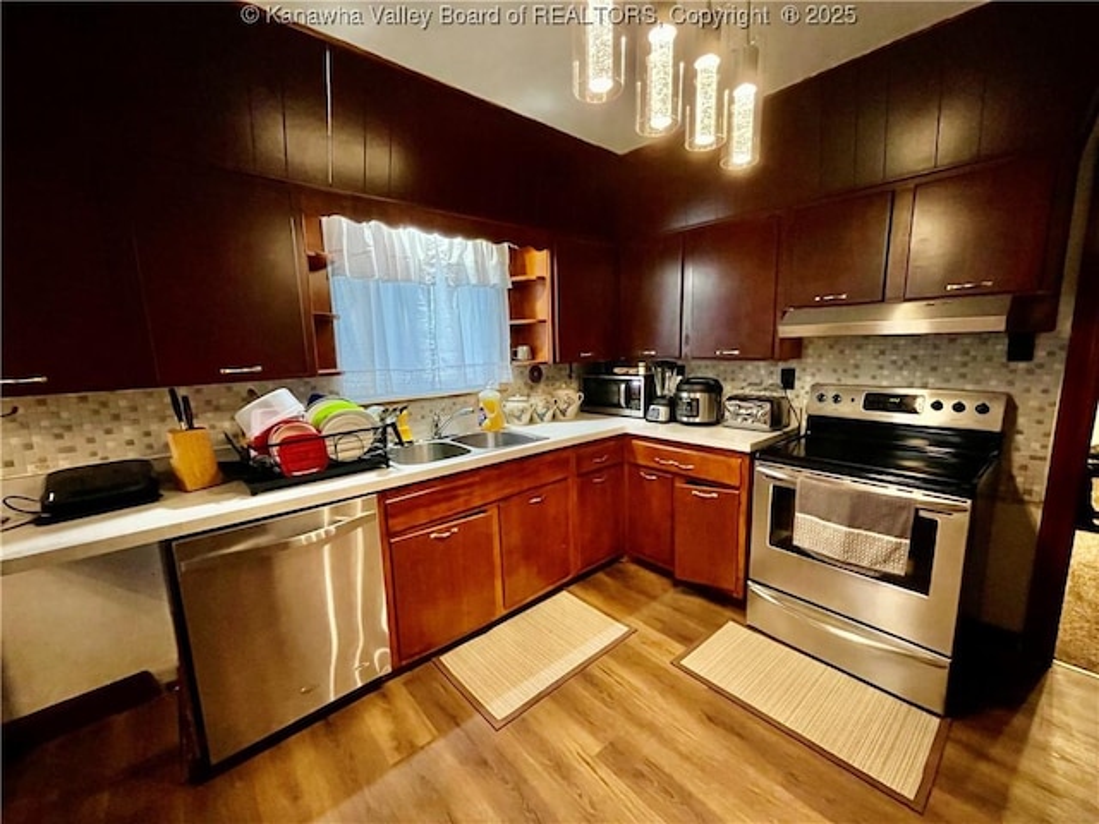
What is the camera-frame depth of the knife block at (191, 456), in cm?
165.8
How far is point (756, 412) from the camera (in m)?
2.55
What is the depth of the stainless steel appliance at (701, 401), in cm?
268.0
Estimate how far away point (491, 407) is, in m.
2.65
